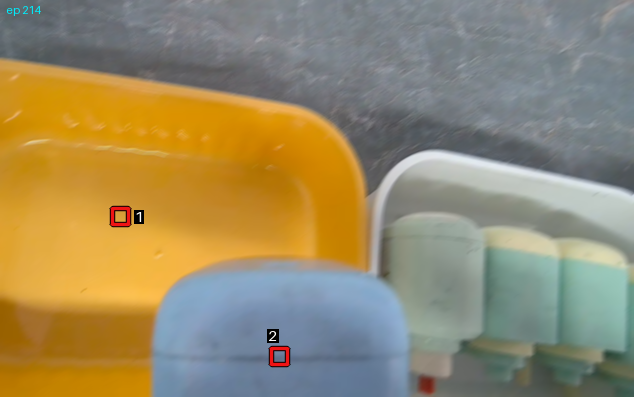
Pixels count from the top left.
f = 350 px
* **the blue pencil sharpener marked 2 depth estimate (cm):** 6.5
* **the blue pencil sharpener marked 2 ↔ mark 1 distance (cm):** 19.8
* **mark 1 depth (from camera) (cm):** 21.8
